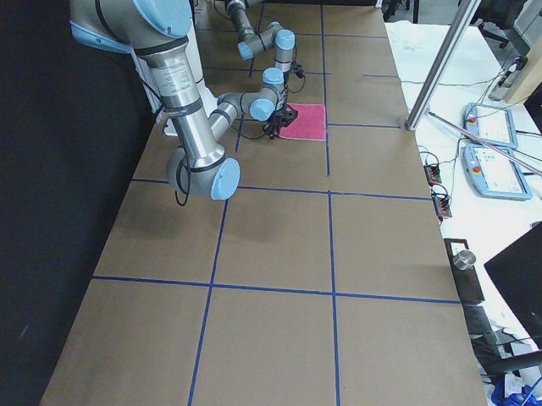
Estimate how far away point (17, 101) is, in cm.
76.2
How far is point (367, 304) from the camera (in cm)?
98.5
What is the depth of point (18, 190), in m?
0.80
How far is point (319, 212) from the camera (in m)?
1.18
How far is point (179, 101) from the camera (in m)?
0.71
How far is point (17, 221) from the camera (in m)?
0.81
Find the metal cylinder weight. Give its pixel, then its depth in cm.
(463, 260), 108.0 cm
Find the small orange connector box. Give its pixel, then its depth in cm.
(432, 171), 137.9 cm
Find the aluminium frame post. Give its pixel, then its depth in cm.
(440, 74), 118.9 cm
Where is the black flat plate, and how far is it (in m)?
(467, 282), 1.066 m
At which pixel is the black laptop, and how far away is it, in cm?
(517, 271), 88.2 cm
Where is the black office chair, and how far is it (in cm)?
(503, 13), 298.2 cm
